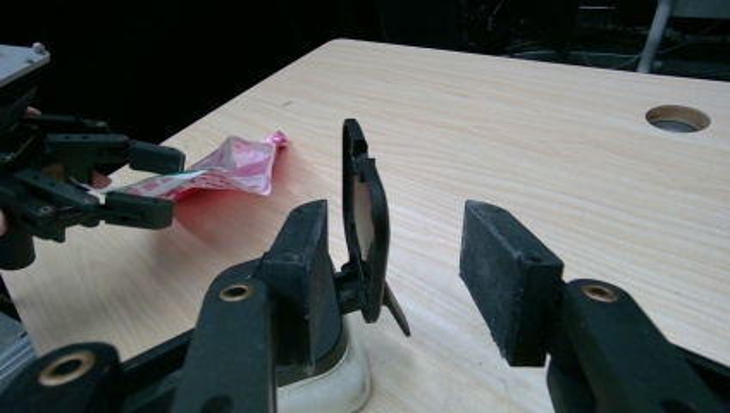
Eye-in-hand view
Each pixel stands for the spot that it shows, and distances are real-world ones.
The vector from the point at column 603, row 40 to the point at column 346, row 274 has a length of 189.0 centimetres.
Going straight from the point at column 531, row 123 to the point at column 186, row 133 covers 45.5 centimetres.
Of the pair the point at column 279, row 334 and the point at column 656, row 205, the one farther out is the point at column 656, row 205.
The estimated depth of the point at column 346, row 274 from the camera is 20.0 centimetres.
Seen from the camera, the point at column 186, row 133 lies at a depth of 53.6 centimetres.
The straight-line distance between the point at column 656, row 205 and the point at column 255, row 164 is 35.1 centimetres.
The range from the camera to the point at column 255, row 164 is 37.6 centimetres.
